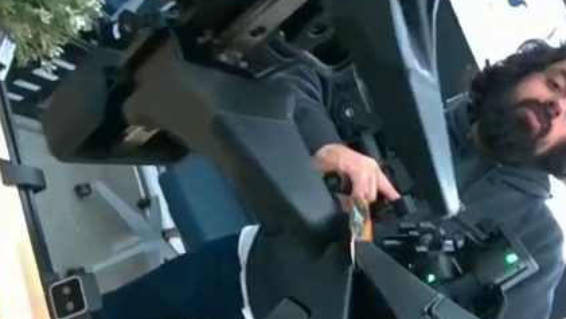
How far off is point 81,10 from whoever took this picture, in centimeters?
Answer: 54.7cm or so.
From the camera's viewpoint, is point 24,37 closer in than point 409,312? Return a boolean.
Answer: False
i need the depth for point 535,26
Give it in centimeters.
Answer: 234.5cm.
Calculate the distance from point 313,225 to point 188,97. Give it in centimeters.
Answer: They're about 5.4cm apart.
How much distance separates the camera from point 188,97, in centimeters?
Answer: The depth is 13.6cm.
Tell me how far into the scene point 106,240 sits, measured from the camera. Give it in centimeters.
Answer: 190.2cm from the camera.
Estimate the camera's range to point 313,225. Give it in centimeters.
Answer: I'd estimate 12.6cm.
